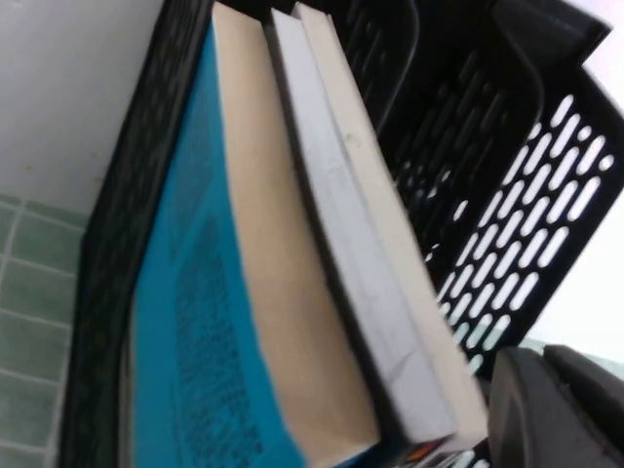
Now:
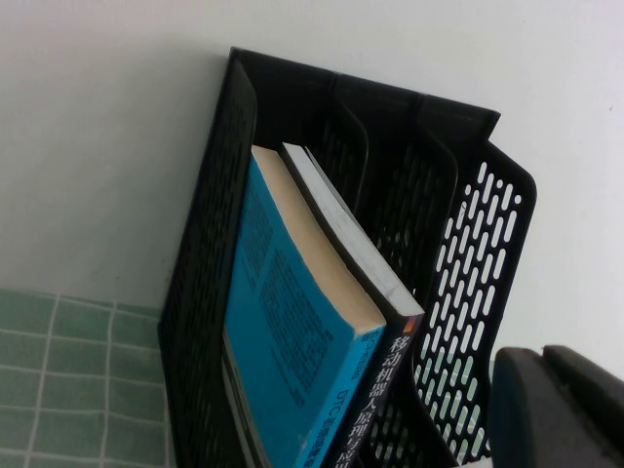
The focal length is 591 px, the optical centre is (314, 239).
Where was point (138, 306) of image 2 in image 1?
[58, 209]
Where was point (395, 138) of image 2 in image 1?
[450, 37]
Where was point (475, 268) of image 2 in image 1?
[516, 243]
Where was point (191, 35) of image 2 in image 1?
out of view
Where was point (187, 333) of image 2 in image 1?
[101, 272]
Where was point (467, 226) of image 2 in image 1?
[520, 182]
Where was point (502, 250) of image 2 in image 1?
[564, 228]
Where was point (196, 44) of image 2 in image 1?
out of view
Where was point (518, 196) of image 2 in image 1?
[609, 156]
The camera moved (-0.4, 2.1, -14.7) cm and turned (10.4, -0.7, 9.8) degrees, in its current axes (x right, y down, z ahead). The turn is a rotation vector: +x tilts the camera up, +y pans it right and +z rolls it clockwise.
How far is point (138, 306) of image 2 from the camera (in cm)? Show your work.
Match in image 1: (58, 209)
Lens distortion: small
With the camera's turn undone = (58, 209) rotated by (-10.4, 0.7, -9.8) degrees = (71, 360)
Parallax in x = 71 - 138 = -67 px
Pixels from centre = 71 - 314 = -243 px
Depth = (focal length * move right - pixels from centre * move ahead) / parallax = (591 * (-0.4) - (-243) * (-14.7)) / (-67) = (-236.4 - 3572.1) / (-67) = -3808.5 / (-67) = 56.8 cm
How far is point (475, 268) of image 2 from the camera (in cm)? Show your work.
Match in image 1: (516, 243)
Lens distortion: small
With the camera's turn undone = (516, 243) rotated by (-10.4, 0.7, -9.8) degrees = (534, 315)
Parallax in x = 534 - 475 = 59 px
Pixels from centre = 534 - 314 = 220 px
Depth = (focal length * move right - pixels from centre * move ahead) / parallax = (591 * (-0.4) - 220 * (-14.7)) / 59 = (-236.4 - (-3234)) / 59 = 2997.6 / 59 = 50.8 cm
